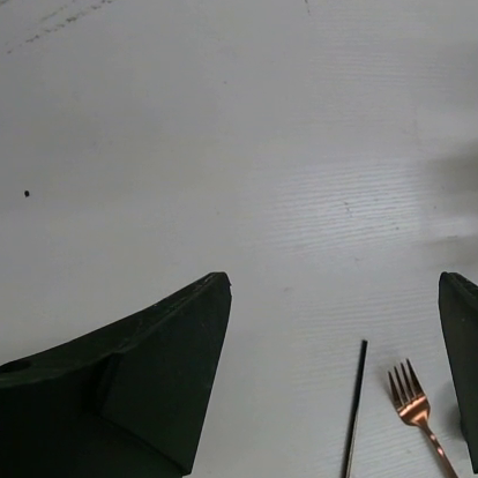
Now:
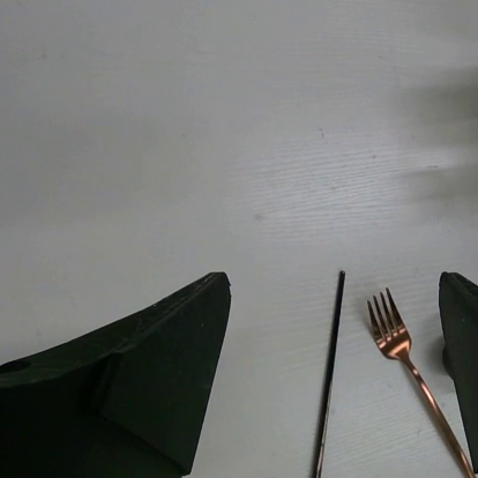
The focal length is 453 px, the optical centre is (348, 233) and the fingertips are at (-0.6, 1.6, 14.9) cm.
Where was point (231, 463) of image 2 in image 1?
out of view
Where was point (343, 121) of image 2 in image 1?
[367, 195]
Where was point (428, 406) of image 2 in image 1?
[445, 471]
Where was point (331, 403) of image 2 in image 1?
[352, 469]
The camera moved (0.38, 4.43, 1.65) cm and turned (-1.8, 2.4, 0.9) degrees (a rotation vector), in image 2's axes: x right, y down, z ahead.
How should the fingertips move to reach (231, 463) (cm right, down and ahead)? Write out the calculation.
Same point in image 1: out of view, so can't triangulate
Depth by eye ≈ 31.0 cm
Right of the camera ≈ -8.1 cm
Down from the camera ≈ 15.9 cm
Offset = (right, down, depth) − fingertips = (-8.1, 15.9, 31.0) − (-0.6, 1.6, 14.9) = (-7.5, 14.3, 16.1) cm
Is that point where the fingertips would close? no
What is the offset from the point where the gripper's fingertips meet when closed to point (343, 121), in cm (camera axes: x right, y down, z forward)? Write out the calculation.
Same point in image 1: (367, 195)
Lens distortion: small
Corrected for the turn = (367, 195) rotated by (1.8, -2.4, -0.9) degrees = (347, 181)
Disparity in y = 181 − 121 = 60 px
Pixels from centre = 181 − 233 = -52 px
Depth = (focal length × move down − pixels from centre × move ahead) ÷ disparity = (453 × 4.43 − (-52) × 1.65) ÷ 60 = (2006.79 − (-85.8)) ÷ 60 = 2092.59 ÷ 60 = 34.9 cm
Right of the camera = (x − centre x) × depth ÷ focal length = (343 − 348) × 34.9 ÷ 453 = -0.4 cm
Down from the camera = (y − centre y) × depth ÷ focal length = (121 − 233) × 34.9 ÷ 453 = -8.6 cm
Offset = (right, down, depth) − fingertips = (-0.4, -8.6, 34.9) − (-0.6, 1.6, 14.9) = (0.2, -10.2, 20.0) cm
Is that point where the fingertips would close? no
